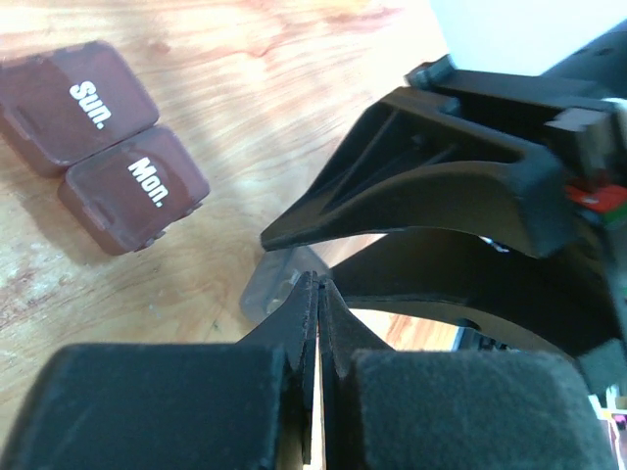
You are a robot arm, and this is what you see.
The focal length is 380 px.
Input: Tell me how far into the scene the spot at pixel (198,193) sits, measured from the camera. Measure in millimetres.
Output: about 130 mm
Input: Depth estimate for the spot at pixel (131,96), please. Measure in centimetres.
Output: about 11.8 cm
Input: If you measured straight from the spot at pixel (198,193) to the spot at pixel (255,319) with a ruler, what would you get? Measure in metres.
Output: about 0.061 m
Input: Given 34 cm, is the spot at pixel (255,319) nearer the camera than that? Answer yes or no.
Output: yes
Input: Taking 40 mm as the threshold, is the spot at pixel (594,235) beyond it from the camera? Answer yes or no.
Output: yes
